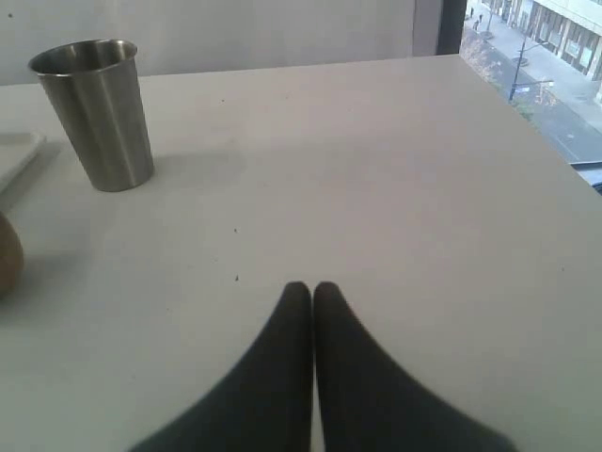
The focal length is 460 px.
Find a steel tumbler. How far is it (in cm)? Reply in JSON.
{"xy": [97, 113], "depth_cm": 38.2}
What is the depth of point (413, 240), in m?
0.366
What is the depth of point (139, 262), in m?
0.357
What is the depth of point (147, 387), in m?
0.268
